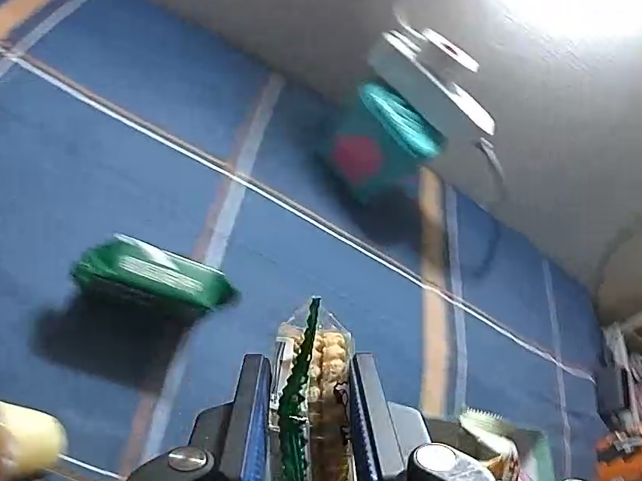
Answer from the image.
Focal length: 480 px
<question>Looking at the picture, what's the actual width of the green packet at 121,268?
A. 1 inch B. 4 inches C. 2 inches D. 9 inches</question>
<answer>A</answer>
